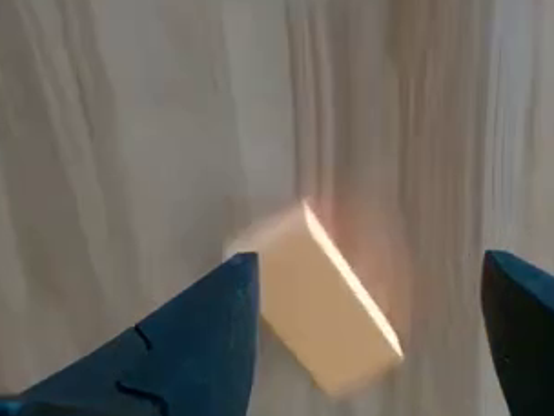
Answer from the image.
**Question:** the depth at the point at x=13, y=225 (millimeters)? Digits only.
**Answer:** 189

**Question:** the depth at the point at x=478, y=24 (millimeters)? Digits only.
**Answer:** 169

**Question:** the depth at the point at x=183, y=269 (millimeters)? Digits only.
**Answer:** 198

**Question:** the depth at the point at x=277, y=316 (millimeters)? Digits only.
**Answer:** 189

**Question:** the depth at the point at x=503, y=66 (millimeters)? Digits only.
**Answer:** 174

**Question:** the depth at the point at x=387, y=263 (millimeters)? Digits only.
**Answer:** 201

